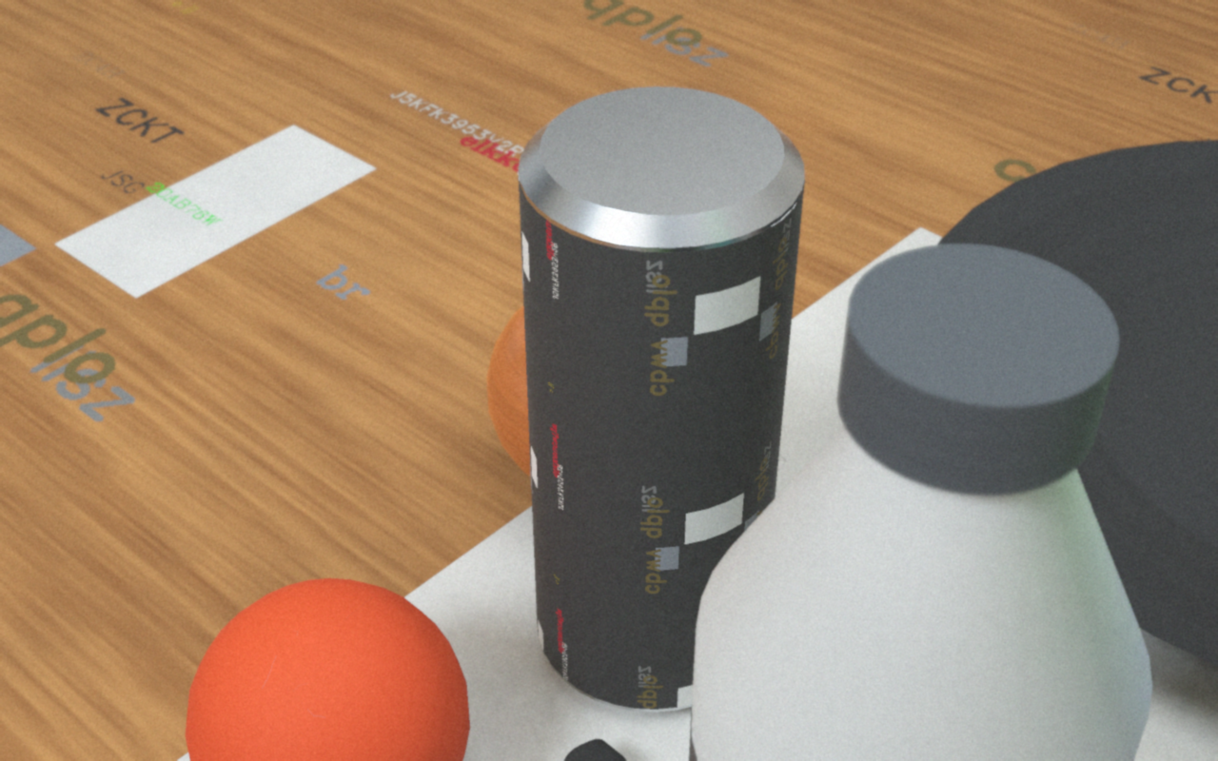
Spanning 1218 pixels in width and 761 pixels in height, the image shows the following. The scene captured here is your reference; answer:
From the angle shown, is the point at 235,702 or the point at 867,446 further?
the point at 235,702

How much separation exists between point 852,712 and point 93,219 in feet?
1.288

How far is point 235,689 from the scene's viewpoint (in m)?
0.300

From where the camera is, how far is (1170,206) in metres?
0.496

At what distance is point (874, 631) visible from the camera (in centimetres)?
18.6

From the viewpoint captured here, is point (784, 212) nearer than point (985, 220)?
Yes

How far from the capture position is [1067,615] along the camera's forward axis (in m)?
0.187

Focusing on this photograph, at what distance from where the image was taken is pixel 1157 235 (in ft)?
1.604

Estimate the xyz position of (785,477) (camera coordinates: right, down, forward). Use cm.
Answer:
(4.7, 2.6, 41.9)

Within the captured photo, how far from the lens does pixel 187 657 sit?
0.374 metres

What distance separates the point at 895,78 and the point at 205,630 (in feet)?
1.108

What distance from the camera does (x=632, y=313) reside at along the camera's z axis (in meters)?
0.284

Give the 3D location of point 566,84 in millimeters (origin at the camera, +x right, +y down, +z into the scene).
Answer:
(-16, -109, 585)

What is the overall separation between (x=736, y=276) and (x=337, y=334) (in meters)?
0.214

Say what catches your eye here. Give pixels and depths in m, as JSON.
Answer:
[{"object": "can", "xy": [651, 370], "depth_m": 0.291}]

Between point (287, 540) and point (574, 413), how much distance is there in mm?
129

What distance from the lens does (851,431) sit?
182mm

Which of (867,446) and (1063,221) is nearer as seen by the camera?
(867,446)
